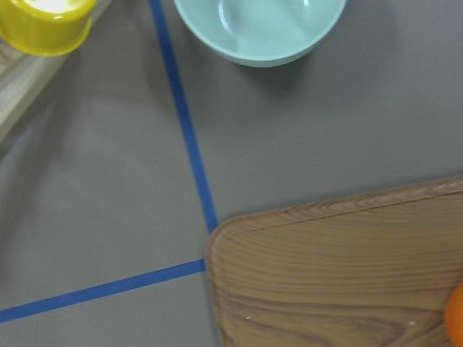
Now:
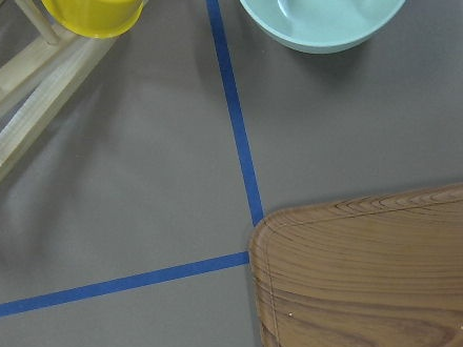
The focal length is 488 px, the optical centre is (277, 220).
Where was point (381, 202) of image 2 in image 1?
[330, 206]
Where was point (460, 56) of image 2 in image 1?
[399, 65]
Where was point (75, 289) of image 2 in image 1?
[33, 304]
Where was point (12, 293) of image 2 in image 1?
out of view
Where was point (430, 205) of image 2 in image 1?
[377, 207]
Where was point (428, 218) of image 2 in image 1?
[375, 219]
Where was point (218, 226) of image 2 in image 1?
[174, 236]
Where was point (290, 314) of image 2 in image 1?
[247, 318]
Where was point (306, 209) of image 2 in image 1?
[259, 216]
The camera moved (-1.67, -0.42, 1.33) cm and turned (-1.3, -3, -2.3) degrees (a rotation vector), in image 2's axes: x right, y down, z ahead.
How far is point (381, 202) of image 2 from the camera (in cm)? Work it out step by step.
In image 1: (330, 206)
Lens distortion: small
With the camera's turn undone = (330, 206) rotated by (1.3, 3, 2.3) degrees = (357, 197)
Shift in x = 357 - 381 = -24 px
Pixels from centre = 357 - 277 = 80 px
Depth = (focal length * move right - pixels from centre * move ahead) / shift = (488 * (-1.67) - 80 * 1.33) / (-24) = (-814.96 - 106.4) / (-24) = -921.36 / (-24) = 38.4 cm
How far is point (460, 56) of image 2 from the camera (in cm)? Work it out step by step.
In image 1: (399, 65)
Lens distortion: small
With the camera's turn undone = (399, 65) rotated by (1.3, 3, 2.3) degrees = (434, 56)
Shift in x = 434 - 460 = -26 px
Pixels from centre = 434 - 277 = 157 px
Depth = (focal length * move right - pixels from centre * move ahead) / shift = (488 * (-1.67) - 157 * 1.33) / (-26) = (-814.96 - 208.81) / (-26) = -1023.77 / (-26) = 39.4 cm
